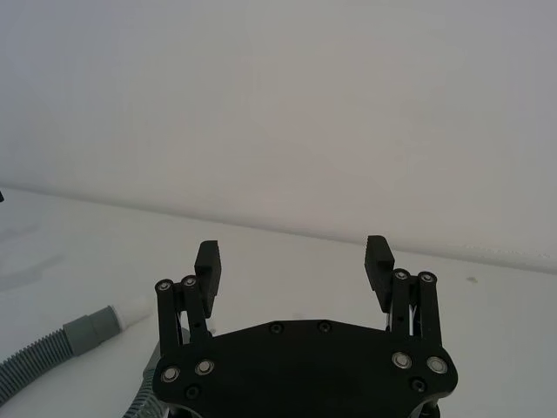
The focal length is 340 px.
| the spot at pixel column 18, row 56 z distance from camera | 42.0 centimetres |
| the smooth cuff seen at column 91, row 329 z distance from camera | 25.7 centimetres |
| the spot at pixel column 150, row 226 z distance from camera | 40.0 centimetres |
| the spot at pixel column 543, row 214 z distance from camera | 36.3 centimetres |
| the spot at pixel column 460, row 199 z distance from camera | 37.3 centimetres |
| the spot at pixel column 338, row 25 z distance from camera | 32.2 centimetres |
